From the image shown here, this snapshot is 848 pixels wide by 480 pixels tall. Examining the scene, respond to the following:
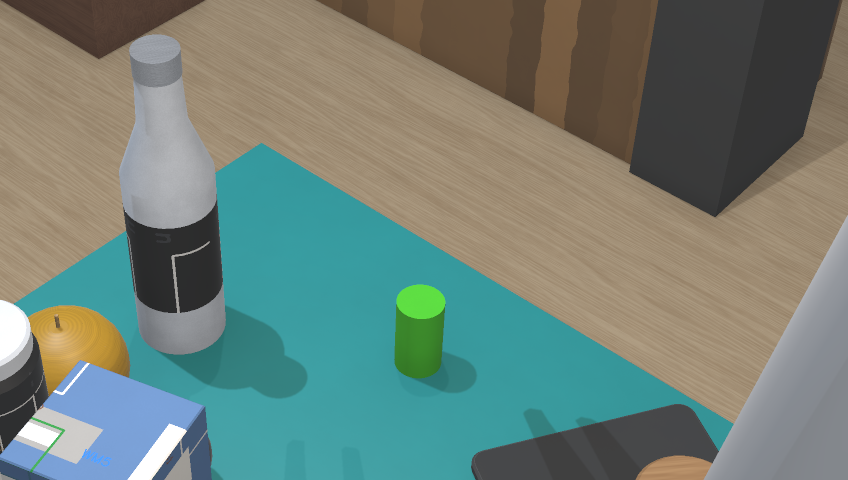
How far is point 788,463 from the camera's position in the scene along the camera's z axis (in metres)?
0.362

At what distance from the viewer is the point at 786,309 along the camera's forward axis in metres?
2.122

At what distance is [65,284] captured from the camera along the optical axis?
106.2 cm

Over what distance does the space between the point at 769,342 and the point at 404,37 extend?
85.1 centimetres

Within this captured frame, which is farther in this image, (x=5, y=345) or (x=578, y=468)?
(x=578, y=468)

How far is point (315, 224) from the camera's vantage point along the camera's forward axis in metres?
1.119

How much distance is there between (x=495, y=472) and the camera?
0.941 metres

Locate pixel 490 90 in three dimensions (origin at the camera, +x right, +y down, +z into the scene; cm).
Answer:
(11.0, -24.7, 247.1)

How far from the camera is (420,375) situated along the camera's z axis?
39.62 inches

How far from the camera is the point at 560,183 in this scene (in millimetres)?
2309

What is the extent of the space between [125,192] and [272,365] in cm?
16.2

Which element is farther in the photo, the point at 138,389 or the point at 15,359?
the point at 15,359

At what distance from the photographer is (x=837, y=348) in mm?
329

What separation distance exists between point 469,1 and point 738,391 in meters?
0.788

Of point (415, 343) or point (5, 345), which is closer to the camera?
point (5, 345)

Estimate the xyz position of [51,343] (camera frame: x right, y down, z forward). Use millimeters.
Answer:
(-229, 64, 920)

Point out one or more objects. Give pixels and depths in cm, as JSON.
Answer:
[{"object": "cylinder", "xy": [419, 331], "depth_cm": 97.8}]

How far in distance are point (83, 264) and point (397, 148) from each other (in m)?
1.306
